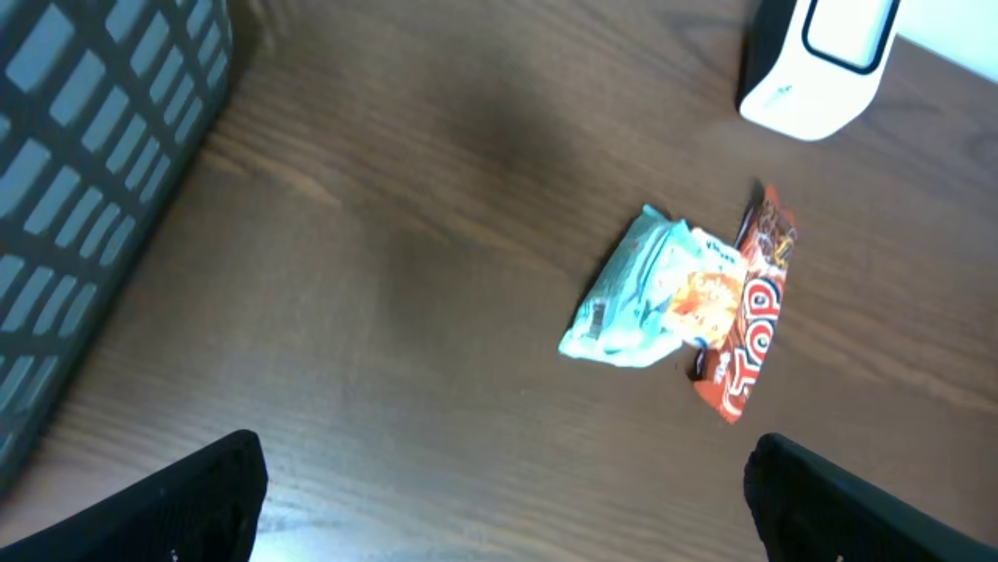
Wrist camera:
1. How far are the gripper fingertips from the red-orange packet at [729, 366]?
30.2 cm
